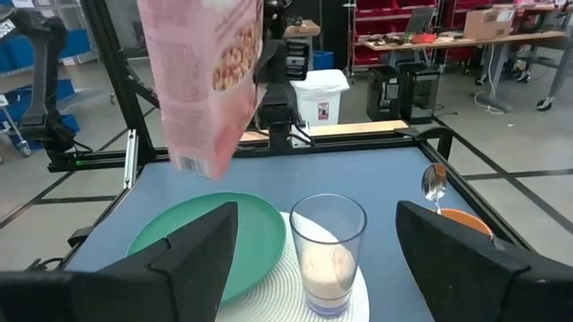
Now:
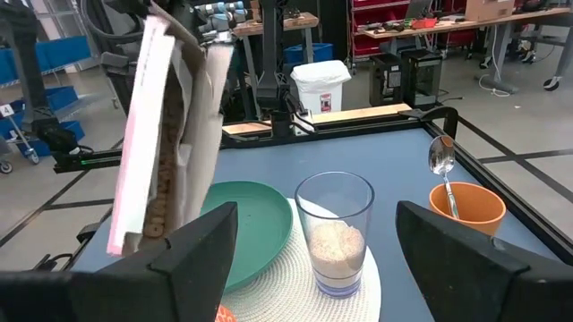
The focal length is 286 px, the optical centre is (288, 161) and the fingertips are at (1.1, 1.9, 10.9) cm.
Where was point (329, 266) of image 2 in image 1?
[320, 287]
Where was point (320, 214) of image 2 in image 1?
[313, 237]
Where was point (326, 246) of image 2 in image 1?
[317, 267]
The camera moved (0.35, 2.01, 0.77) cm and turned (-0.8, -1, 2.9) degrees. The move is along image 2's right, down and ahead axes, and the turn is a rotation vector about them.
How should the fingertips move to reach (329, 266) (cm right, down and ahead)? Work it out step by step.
Match in image 1: (320, 287)
Lens distortion: small
Corrected for the turn = (320, 287) rotated by (0.8, 1, -2.9) degrees = (331, 281)
Disparity in y = 281 − 266 = 15 px
Pixels from centre = 281 − 161 = 120 px
Depth = (focal length × move down − pixels from centre × move ahead) ÷ disparity = (286 × 2.01 − 120 × 0.77) ÷ 15 = (574.86 − 92.4) ÷ 15 = 482.46 ÷ 15 = 32.2 cm
Right of the camera = (x − centre x) × depth ÷ focal length = (329 − 288) × 32.2 ÷ 286 = 4.6 cm
Down from the camera = (y − centre y) × depth ÷ focal length = (266 − 161) × 32.2 ÷ 286 = 11.8 cm
From the fingertips = (right, down, depth) − fingertips = (4.6, 11.8, 32.2) − (1.1, 1.9, 10.9) = (3.5, 9.9, 21.3) cm
Would closing now pinch that exact spot? no
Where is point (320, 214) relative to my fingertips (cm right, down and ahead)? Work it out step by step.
Match in image 1: (313, 237)
Lens distortion: small, but the point shifts too little to triangulate reliably
Depth by eye ≈ 34.2 cm
Right of the camera = (x − centre x) × depth ÷ focal length = (320 − 288) × 34.2 ÷ 286 = 3.8 cm
Down from the camera = (y − centre y) × depth ÷ focal length = (214 − 161) × 34.2 ÷ 286 = 6.3 cm
From the fingertips = (right, down, depth) − fingertips = (3.8, 6.3, 34.2) − (1.1, 1.9, 10.9) = (2.7, 4.4, 23.3) cm
Would closing now pinch that exact spot? no
